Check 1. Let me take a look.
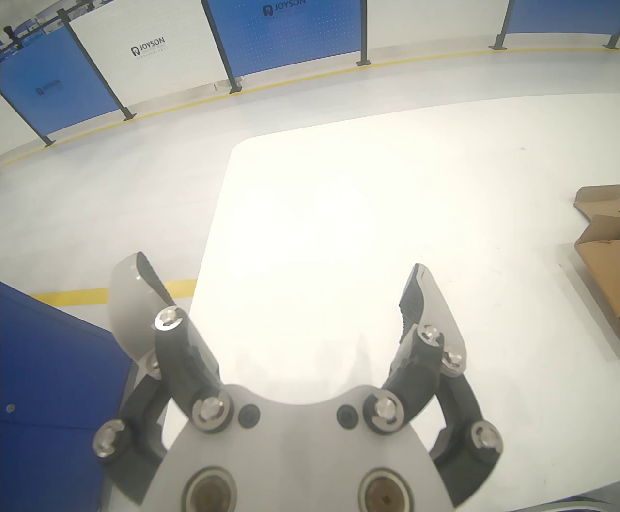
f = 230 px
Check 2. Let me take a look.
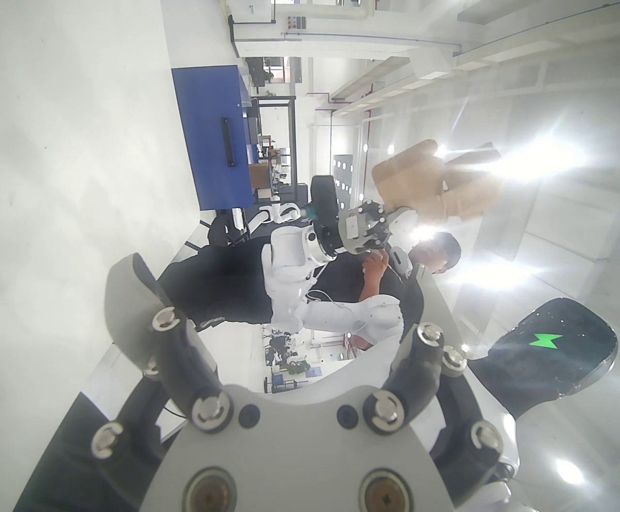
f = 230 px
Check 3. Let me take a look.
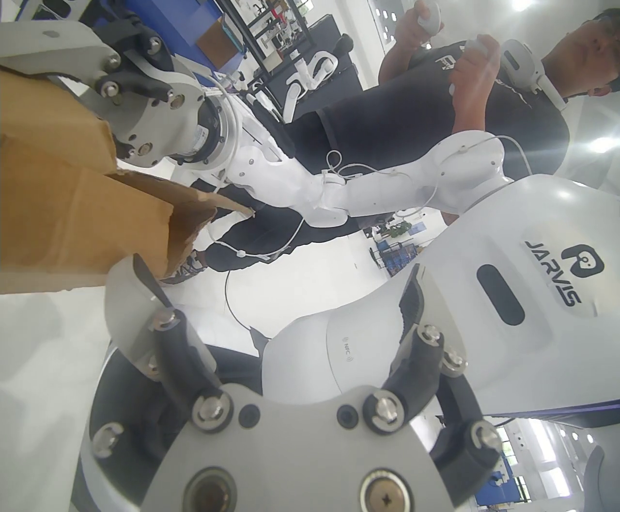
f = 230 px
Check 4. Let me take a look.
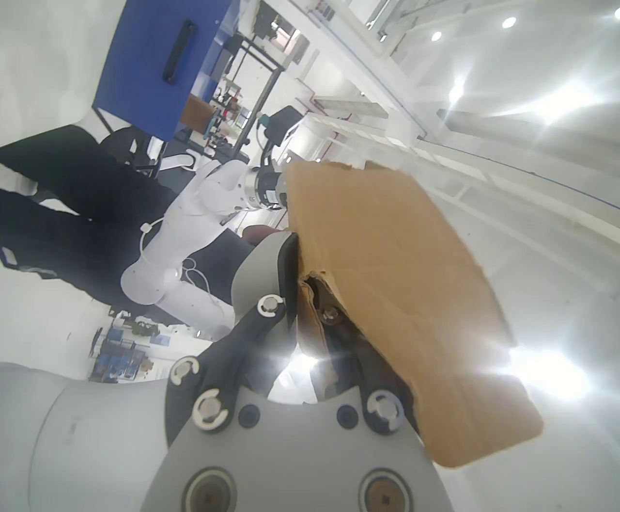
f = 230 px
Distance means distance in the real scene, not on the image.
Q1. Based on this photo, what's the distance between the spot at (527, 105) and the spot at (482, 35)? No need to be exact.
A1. 1865 millimeters

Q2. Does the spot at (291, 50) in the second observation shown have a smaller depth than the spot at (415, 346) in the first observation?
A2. no

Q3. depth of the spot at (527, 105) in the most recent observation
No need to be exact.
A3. 3233 millimeters

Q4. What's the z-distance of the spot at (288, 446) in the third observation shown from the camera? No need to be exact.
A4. 51 millimeters

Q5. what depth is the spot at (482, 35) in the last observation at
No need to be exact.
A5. 3814 millimeters

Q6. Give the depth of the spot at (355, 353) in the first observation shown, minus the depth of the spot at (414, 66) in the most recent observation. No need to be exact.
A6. -5014 millimeters

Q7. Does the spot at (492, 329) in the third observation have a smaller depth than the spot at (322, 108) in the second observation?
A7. yes

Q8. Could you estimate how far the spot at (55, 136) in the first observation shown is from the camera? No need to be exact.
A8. 3070 millimeters

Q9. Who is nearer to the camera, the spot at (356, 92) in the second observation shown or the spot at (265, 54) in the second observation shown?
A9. the spot at (265, 54) in the second observation shown

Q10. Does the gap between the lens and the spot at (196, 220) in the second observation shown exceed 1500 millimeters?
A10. no

